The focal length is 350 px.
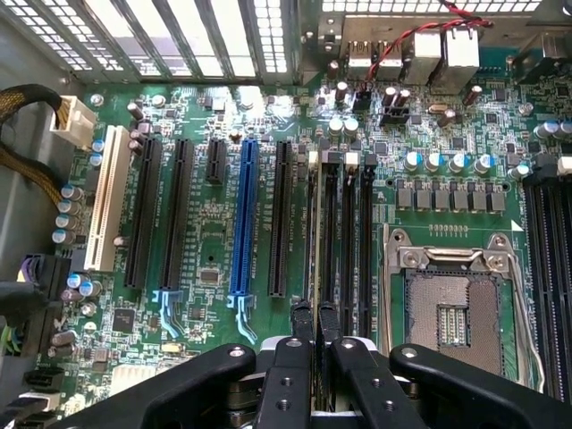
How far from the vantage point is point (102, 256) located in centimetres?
19.3

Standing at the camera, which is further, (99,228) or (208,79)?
(208,79)

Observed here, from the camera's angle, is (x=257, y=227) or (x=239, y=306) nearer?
(x=239, y=306)

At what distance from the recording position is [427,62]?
0.638ft

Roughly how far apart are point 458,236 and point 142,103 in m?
0.209

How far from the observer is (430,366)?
96 mm

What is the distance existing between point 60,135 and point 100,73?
4.9 centimetres

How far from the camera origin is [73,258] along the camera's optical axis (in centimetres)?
20.5

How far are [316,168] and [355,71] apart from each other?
0.217 feet

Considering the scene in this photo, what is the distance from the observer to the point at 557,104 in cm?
20.9

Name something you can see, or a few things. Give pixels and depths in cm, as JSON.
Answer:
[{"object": "processor socket", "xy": [451, 316], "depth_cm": 18.6}, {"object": "ram", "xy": [312, 242], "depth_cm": 19.9}]

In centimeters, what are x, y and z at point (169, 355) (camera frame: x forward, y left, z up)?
(19.2, 6.4, -7.5)

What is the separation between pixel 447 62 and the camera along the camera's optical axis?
18.8 centimetres

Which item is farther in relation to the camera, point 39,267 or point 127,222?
point 127,222

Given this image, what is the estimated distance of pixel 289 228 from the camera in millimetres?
202

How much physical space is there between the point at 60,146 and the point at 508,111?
0.273 meters

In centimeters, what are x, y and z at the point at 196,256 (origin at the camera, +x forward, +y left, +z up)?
(20.3, 5.1, -2.2)

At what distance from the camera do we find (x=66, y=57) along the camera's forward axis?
206 mm
